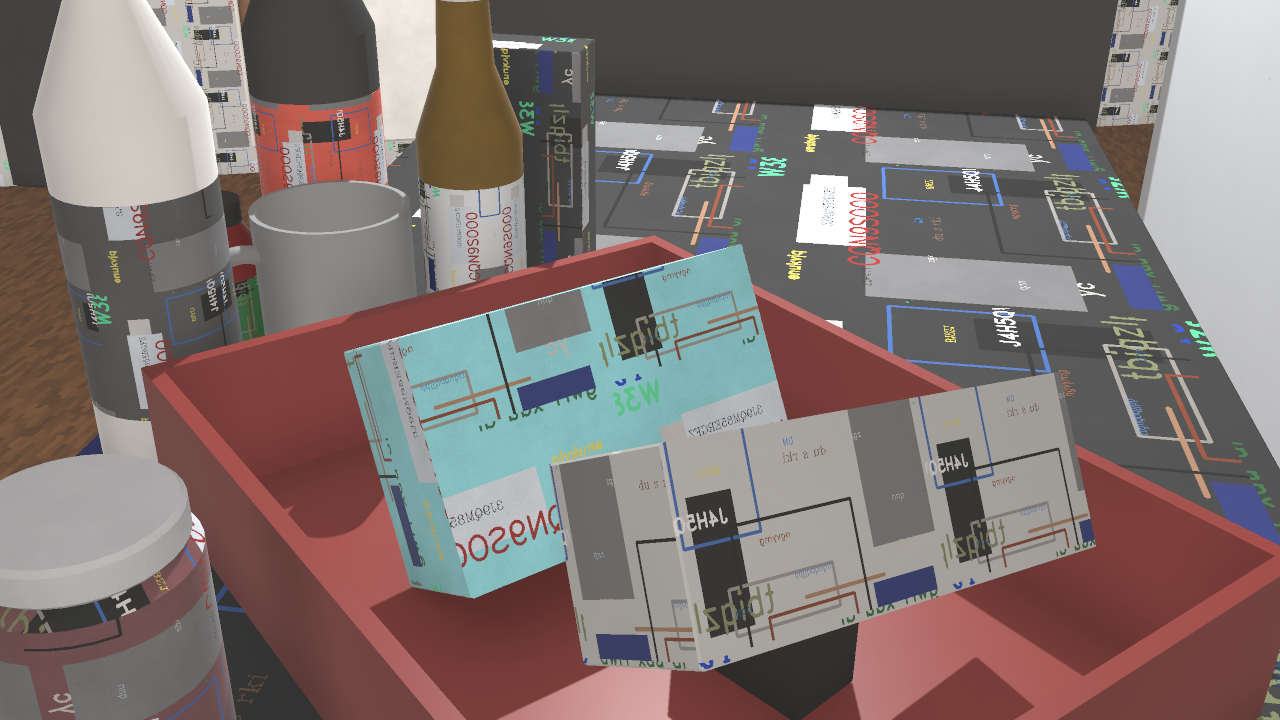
How far back from the lens is the box @ (814, 522)? Reply in plain English. Answer: About 40.8 cm from the camera.
What's the camera's distance to pixel (1119, 561)? Reply in plain English. Answer: About 53.0 cm from the camera.
Is it the case that pixel (393, 89) is closer to the camera than pixel (658, 518)? Answer: nope
